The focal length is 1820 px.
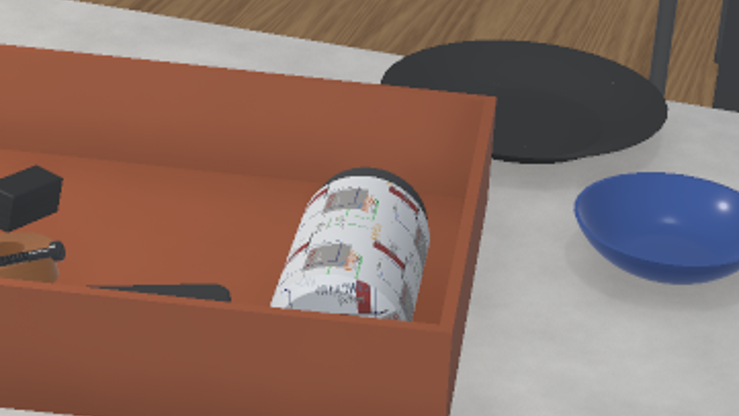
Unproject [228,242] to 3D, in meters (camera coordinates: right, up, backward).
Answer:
(-0.087, -0.022, -1.143)

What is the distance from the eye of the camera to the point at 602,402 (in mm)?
1004

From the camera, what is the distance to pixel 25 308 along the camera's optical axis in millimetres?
947

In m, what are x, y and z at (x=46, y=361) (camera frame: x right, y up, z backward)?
(-0.167, -0.080, -0.960)

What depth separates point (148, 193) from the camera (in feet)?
3.925

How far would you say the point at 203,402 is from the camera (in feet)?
3.145

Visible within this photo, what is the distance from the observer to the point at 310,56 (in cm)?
142.0

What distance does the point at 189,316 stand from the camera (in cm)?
93.6

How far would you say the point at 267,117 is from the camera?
1.206 m

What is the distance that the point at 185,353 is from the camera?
94.6 cm

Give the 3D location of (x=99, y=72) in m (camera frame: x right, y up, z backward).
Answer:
(-0.173, 0.087, -1.208)

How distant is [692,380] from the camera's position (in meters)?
1.029
